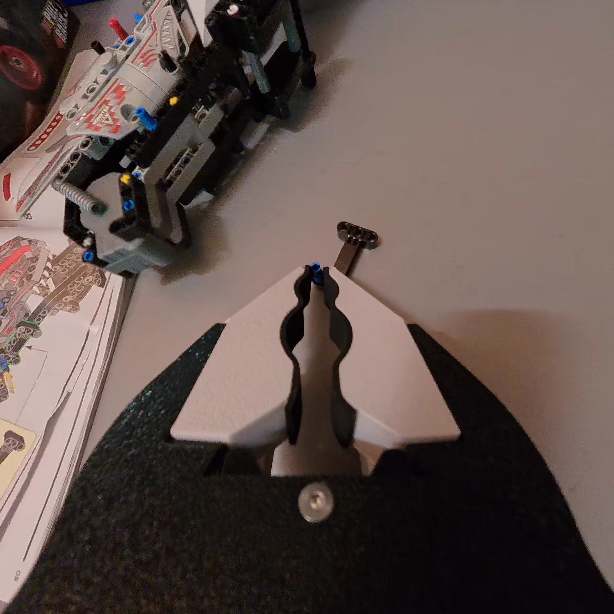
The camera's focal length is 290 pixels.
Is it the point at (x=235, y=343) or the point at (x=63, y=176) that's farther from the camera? point at (x=63, y=176)
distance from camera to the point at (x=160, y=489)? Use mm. 57
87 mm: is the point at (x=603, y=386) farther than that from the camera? Yep
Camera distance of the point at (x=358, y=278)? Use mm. 159
